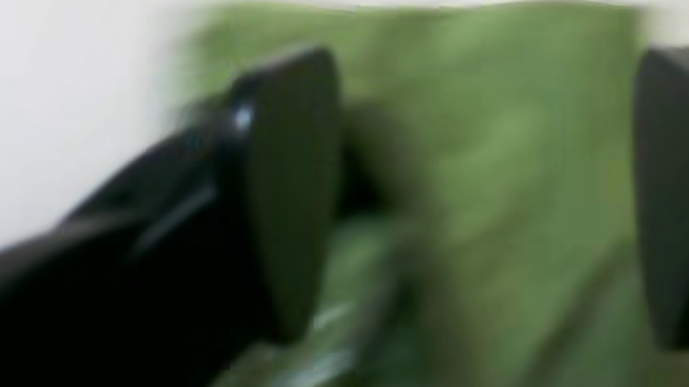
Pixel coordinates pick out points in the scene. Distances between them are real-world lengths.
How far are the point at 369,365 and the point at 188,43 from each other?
12.5 cm

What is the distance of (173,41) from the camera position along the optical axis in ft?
0.847

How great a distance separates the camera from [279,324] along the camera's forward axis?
9.9 centimetres

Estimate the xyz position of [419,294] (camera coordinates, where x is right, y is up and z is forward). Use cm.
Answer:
(2.7, -3.5, 24.9)

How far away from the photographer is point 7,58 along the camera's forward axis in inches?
9.44

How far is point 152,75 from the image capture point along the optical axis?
0.829 ft

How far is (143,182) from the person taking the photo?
8.8cm

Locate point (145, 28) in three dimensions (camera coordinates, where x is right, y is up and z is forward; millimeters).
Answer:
(-65, 57, 257)

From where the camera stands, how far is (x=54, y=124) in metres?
0.238

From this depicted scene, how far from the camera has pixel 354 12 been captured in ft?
0.905

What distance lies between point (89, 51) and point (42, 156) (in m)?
0.038

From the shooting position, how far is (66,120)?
24.0cm

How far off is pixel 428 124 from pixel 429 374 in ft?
0.298

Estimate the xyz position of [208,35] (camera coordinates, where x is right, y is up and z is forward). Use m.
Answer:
(-0.045, 0.055, 0.260)

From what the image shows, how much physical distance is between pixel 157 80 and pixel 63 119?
3.1cm

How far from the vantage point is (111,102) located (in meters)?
0.246
